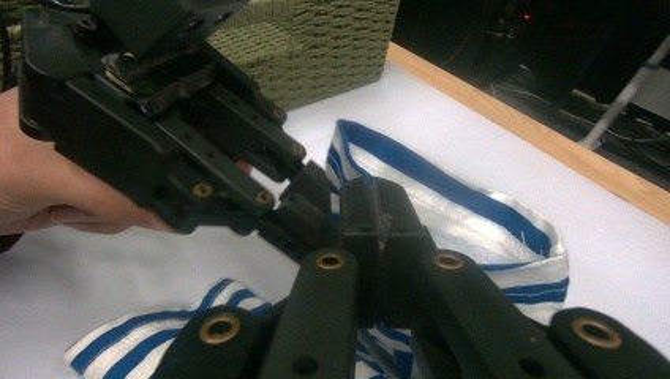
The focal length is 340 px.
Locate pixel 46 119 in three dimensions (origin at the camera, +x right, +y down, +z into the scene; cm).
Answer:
(-9.6, -2.3, 11.4)

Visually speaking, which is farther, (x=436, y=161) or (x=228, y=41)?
(x=436, y=161)

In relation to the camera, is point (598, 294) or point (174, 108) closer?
point (174, 108)

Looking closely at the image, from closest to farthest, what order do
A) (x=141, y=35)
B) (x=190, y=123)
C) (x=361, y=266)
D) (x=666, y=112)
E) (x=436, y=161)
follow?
(x=361, y=266) < (x=141, y=35) < (x=190, y=123) < (x=436, y=161) < (x=666, y=112)

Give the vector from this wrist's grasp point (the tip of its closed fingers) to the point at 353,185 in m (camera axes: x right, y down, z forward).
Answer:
(-0.003, -0.008, -0.003)

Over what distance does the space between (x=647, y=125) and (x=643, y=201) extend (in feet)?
5.18

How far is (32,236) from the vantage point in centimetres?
24.8

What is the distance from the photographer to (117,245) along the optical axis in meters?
0.25

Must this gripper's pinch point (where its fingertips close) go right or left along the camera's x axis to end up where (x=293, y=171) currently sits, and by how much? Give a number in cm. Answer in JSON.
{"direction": "left", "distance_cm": 2.9}

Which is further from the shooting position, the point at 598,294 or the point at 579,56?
the point at 579,56

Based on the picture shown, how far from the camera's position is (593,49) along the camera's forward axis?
4.470 ft

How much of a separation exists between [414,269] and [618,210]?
1.193 ft

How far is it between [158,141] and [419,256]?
9.3cm

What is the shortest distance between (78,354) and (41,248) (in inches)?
3.73

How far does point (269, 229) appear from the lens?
127 mm

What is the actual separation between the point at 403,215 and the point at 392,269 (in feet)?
0.05

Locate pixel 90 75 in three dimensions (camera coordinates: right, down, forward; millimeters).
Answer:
(-66, -31, 93)

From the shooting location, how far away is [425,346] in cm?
7.0

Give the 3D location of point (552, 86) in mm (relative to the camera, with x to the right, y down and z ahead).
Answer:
(1009, -476, 1577)

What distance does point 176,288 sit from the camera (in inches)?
9.14

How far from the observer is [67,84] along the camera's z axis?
0.283 ft

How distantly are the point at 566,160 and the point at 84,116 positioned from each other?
1.555 ft

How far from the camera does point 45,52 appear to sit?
88mm

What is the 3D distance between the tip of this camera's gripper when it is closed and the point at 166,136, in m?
0.07

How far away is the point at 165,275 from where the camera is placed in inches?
9.38

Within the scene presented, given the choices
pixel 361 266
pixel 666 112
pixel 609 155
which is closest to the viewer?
pixel 361 266

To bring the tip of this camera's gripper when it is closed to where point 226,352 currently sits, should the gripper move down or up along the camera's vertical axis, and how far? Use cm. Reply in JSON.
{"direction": "down", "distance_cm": 1.8}
